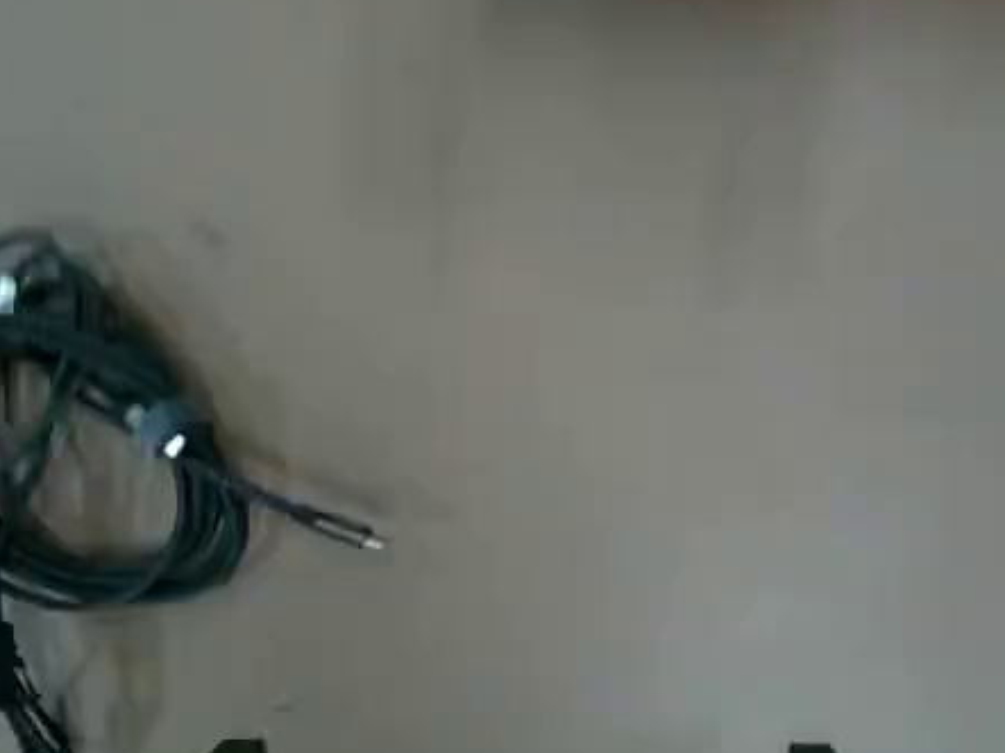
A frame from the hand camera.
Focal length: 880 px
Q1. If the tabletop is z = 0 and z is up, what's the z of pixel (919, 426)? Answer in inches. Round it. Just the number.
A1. 0

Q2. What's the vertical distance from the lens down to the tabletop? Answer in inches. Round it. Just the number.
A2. 13

